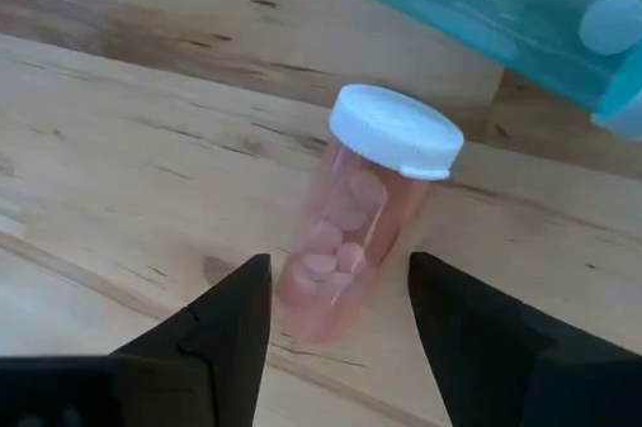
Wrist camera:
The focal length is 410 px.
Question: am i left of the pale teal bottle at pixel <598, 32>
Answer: Yes.

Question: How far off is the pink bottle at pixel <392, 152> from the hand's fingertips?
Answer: 0.044m.

